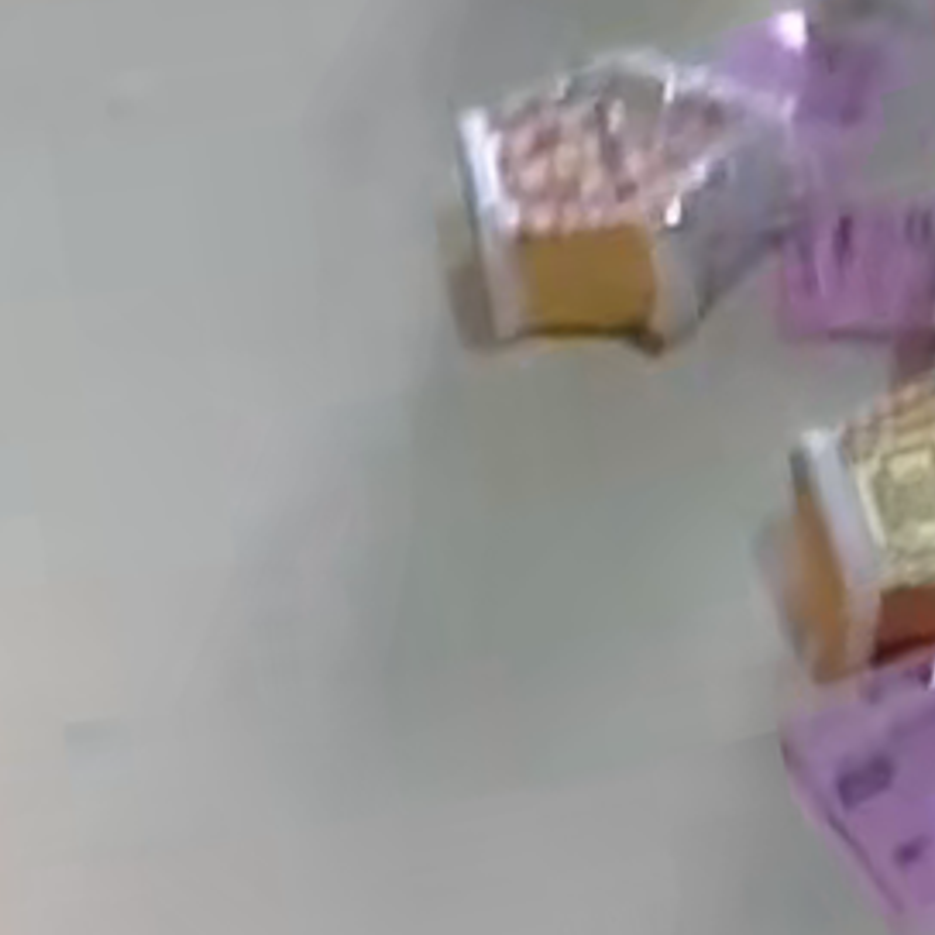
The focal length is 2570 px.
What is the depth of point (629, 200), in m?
0.644
